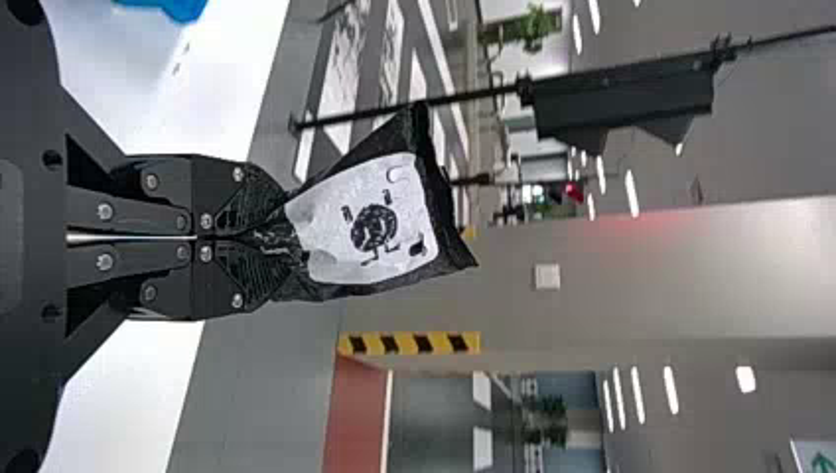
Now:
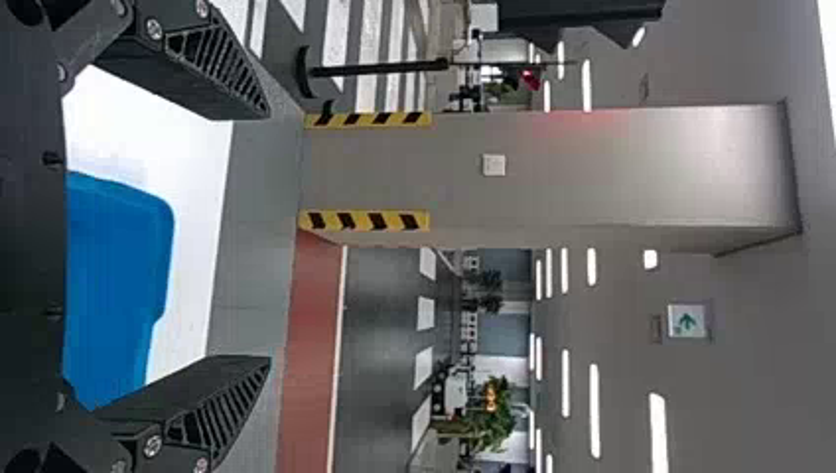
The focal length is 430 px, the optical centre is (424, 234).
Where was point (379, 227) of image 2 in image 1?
[425, 350]
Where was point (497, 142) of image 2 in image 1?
[549, 251]
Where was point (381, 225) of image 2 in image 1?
[427, 348]
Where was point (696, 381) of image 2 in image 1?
out of view
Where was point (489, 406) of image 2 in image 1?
out of view
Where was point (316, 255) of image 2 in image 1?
[357, 383]
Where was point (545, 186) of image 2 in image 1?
[608, 296]
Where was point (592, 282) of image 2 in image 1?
[675, 409]
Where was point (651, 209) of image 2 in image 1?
[743, 318]
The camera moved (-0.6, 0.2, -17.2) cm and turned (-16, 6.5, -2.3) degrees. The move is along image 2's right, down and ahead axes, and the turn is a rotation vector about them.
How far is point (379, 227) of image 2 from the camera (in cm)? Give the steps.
Match in image 1: (425, 350)
Lens distortion: small
With the camera's turn undone = (425, 350) rotated by (16, -6.5, 2.3) degrees = (374, 226)
Shift in x = 374 - 379 = -5 px, too small to triangulate
Depth by eye ≈ 247.2 cm
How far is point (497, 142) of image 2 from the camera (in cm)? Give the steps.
Match in image 1: (549, 251)
Lens distortion: small
With the camera's turn undone = (549, 251) rotated by (16, -6.5, 2.3) degrees = (502, 134)
Shift in y = 134 - 142 = -8 px, too small to triangulate
Depth by eye ≈ 245.0 cm
